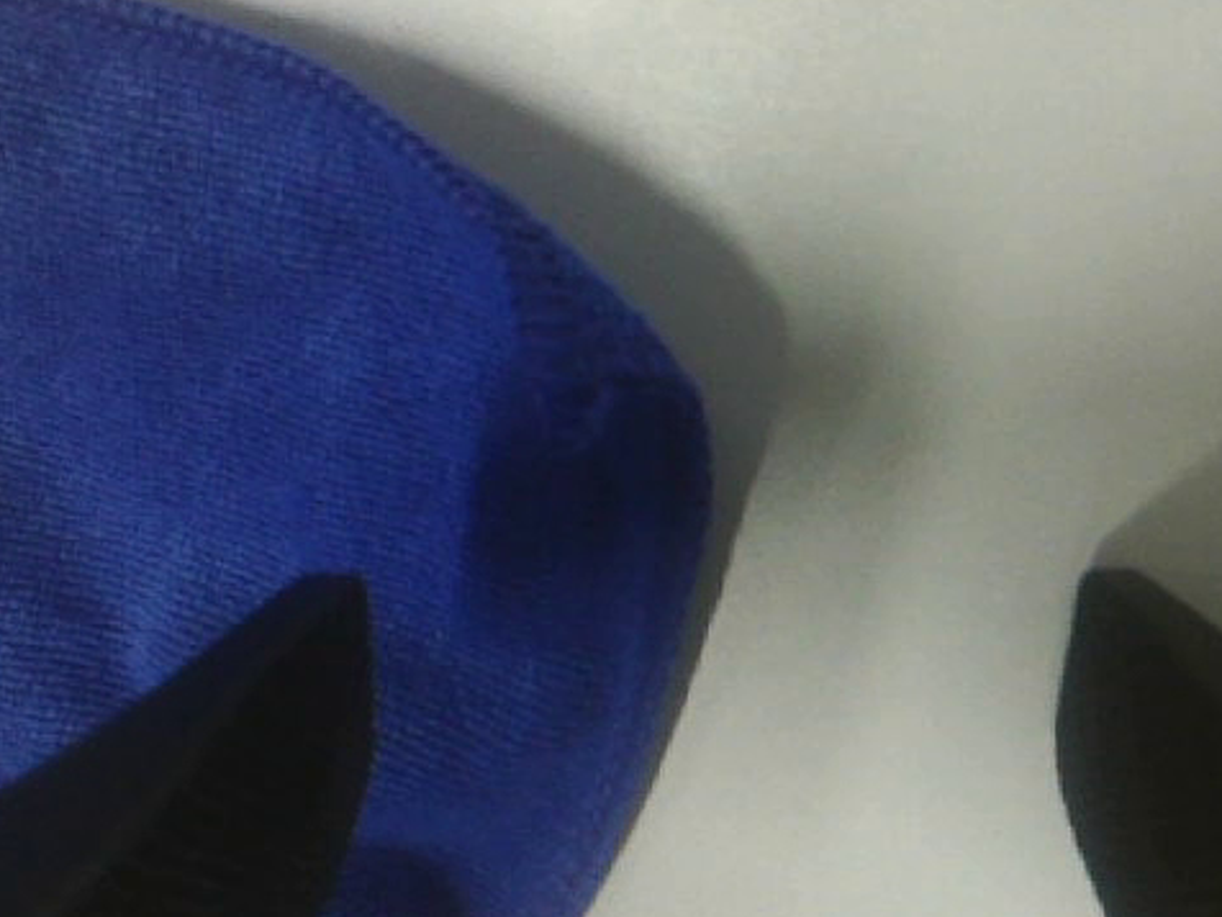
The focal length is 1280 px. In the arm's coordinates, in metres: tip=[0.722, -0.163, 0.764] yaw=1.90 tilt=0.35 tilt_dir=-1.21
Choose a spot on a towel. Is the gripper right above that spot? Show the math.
Towel: pixel (204, 276)
Where the gripper would land: (770, 573)
Gap right in the picture ≈ -0.063 m
Gap up in the picture ≈ 0.027 m
Picture right, in the arm's axes = (cos(yaw), sin(yaw)) = (cos(1.90), sin(1.90)) = (-0.323, 0.946)
Picture up, in the arm's axes = (-sin(yaw), cos(yaw)) = (-0.946, -0.323)
Move = gap right · picture right + gap up · picture up = -0.063 · (-0.323, 0.946) + 0.027 · (-0.946, -0.323) = (-0.005, -0.068) m
New position = tip + move = (0.722, -0.163) + (-0.005, -0.068) = (0.717, -0.231) m
Length of the move = √((-0.005)² + (-0.068)²) = 0.068 m
Lined up (within 0.02 m)? 0.068 ≥ 0.02, so no
